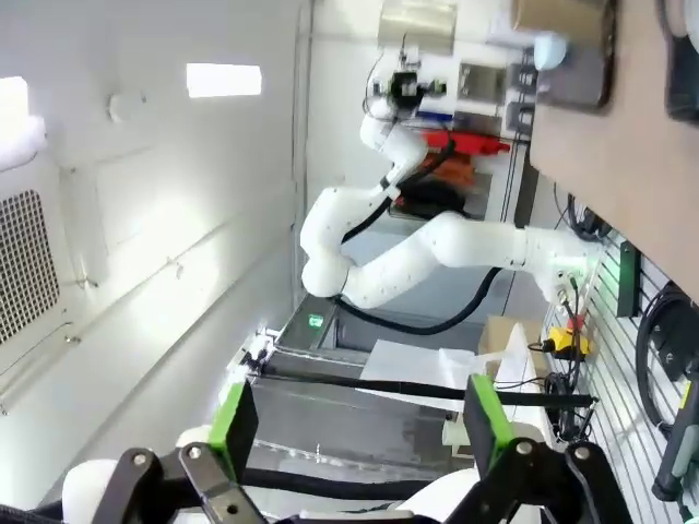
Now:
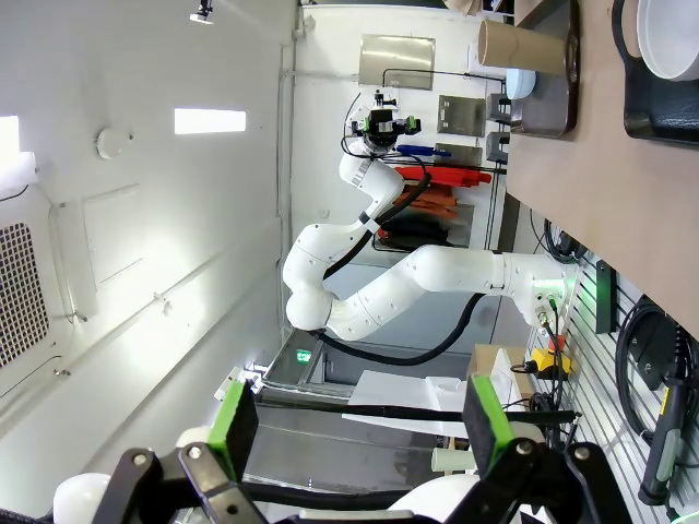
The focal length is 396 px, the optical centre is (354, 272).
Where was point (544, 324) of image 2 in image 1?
[563, 303]
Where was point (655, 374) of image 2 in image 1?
[677, 366]
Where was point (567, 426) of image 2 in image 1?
[582, 410]
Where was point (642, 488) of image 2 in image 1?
[656, 483]
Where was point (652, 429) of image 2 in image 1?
[670, 422]
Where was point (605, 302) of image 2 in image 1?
[628, 286]
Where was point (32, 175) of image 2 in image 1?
[41, 140]
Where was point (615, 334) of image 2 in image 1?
[637, 319]
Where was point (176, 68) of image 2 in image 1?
[190, 31]
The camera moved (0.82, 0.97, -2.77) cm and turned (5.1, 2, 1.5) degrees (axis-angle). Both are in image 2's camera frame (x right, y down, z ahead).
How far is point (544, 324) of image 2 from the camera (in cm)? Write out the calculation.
In image 1: (563, 303)
Lens distortion: too large to triangulate
Estimated depth ≈ 85.5 cm
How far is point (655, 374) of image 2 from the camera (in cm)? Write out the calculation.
In image 1: (677, 366)
Lens distortion: too large to triangulate
Estimated depth ≈ 45.9 cm
